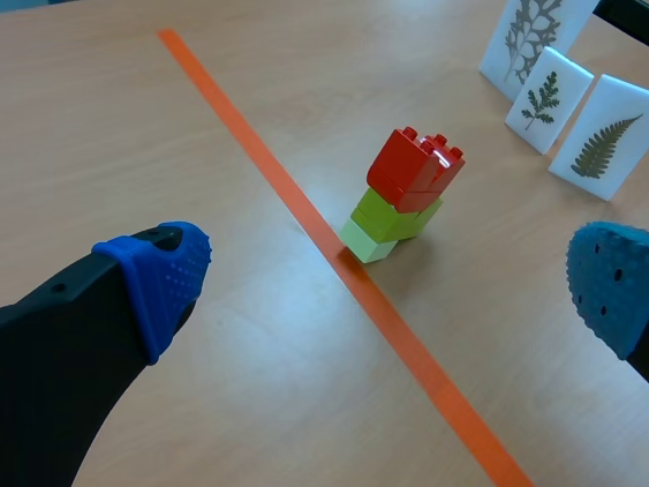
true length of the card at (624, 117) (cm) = 10.8
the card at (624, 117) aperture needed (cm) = 6.4
